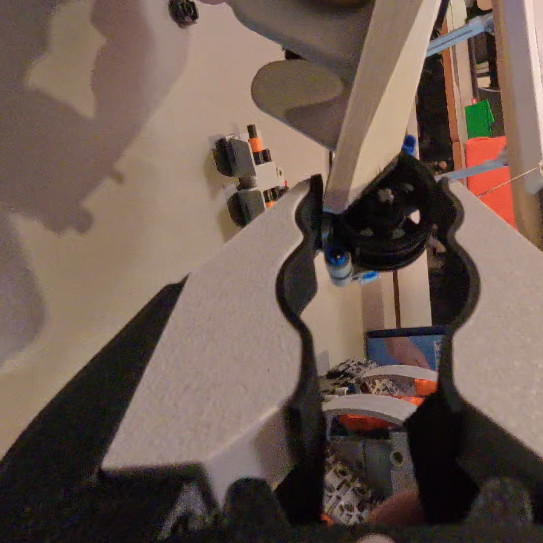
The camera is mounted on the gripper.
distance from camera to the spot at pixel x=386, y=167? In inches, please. Approximately 5.0 inches.
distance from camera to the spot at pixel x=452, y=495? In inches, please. Approximately 4.8 inches.
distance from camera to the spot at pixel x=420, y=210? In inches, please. Approximately 5.1 inches.
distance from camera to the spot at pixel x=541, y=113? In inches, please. Approximately 14.1 inches.
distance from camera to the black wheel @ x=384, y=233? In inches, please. Approximately 5.1 inches.
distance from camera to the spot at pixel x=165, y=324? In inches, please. Approximately 3.6 inches.
